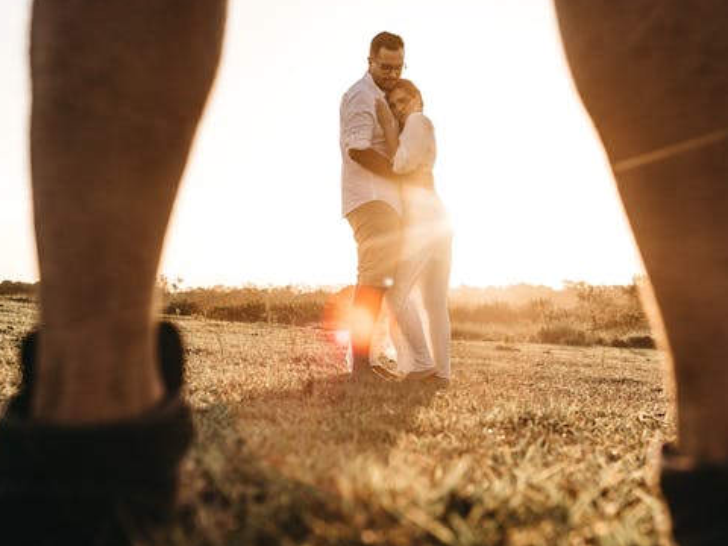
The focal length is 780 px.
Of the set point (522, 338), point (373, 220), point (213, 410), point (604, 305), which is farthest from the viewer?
point (604, 305)

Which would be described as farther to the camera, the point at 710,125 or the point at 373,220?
the point at 373,220

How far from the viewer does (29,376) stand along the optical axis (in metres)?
1.21

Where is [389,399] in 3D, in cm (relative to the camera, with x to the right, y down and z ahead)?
(12, 60, 368)

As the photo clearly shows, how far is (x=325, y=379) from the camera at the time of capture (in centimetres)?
472

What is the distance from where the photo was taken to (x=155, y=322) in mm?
1039

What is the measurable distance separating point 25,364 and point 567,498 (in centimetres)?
88

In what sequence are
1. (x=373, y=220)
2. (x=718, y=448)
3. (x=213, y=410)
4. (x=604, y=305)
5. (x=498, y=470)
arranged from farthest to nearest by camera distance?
(x=604, y=305) > (x=373, y=220) > (x=213, y=410) > (x=498, y=470) > (x=718, y=448)

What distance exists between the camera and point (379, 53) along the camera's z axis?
260 inches

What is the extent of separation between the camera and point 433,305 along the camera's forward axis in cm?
633

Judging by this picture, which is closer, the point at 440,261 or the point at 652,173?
the point at 652,173

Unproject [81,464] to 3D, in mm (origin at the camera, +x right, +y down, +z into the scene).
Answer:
(-298, 203, 836)

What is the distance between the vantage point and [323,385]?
4114 mm

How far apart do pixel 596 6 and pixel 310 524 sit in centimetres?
70

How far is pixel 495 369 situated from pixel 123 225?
25.3 ft

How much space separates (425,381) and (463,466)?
4.42 m

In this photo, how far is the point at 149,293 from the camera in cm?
93

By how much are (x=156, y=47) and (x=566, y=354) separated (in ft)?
46.9

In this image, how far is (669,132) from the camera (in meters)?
0.86

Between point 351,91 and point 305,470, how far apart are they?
217 inches

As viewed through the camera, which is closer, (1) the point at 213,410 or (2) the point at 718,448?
(2) the point at 718,448

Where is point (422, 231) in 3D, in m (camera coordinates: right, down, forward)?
(0.47, -0.33, 6.23)

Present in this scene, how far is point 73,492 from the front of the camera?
0.83 meters
